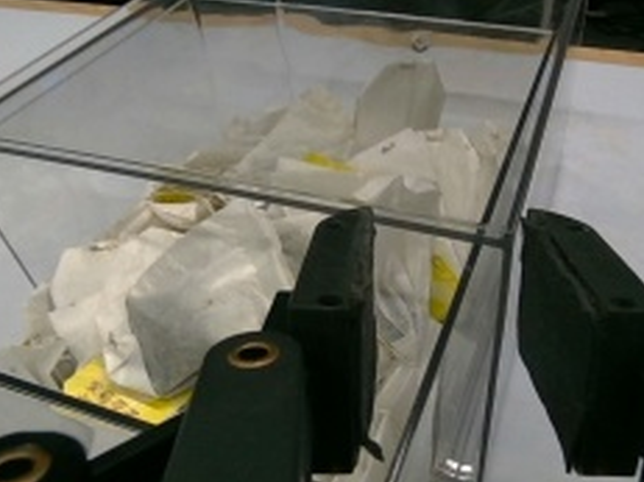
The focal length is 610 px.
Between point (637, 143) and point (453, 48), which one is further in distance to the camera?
point (637, 143)

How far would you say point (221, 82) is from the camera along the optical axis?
274mm

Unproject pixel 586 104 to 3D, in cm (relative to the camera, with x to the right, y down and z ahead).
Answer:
(15.7, -8.1, 34.4)

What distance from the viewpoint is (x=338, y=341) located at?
7.6 cm

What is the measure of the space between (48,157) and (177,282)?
46 mm

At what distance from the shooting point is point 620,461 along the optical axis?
2.99 inches

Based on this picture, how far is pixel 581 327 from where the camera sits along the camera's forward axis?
76 millimetres

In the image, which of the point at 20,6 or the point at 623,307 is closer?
the point at 623,307

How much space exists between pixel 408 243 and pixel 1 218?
0.121 meters

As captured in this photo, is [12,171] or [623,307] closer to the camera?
[623,307]

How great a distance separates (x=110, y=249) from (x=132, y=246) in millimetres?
10

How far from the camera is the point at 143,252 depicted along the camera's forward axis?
195mm

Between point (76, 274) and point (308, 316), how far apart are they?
0.454 feet

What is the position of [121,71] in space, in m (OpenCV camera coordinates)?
(-0.069, -0.060, 0.222)

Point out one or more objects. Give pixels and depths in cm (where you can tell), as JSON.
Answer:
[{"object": "tea bags", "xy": [185, 288], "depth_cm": 17.6}, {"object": "clear box", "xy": [269, 157]}]

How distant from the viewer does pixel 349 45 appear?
12.03 inches

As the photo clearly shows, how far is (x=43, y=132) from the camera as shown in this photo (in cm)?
19.4

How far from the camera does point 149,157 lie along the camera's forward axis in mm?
238
